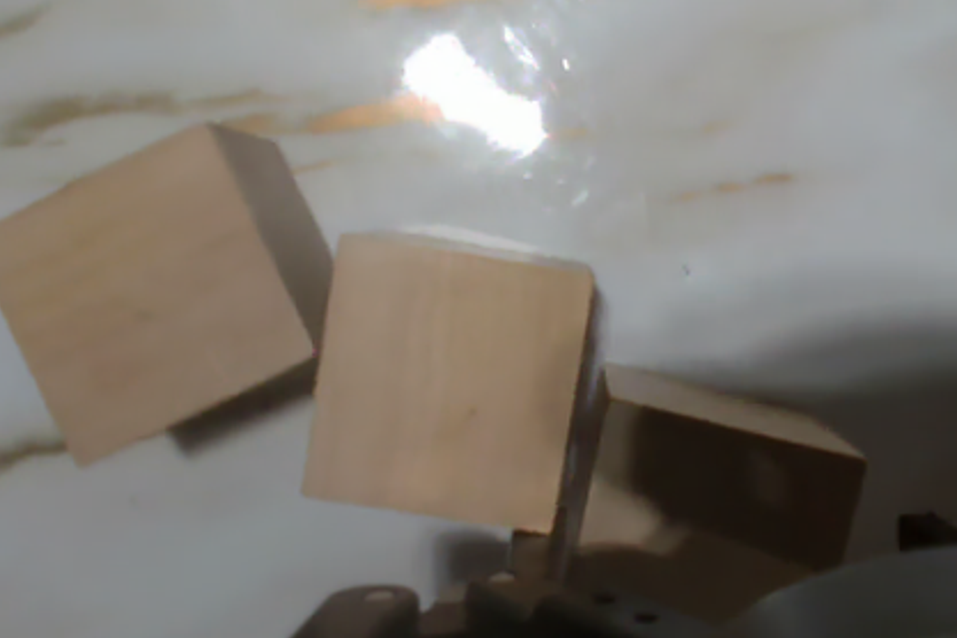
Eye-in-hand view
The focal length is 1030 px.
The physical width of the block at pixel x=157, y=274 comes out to 2.5 inches.
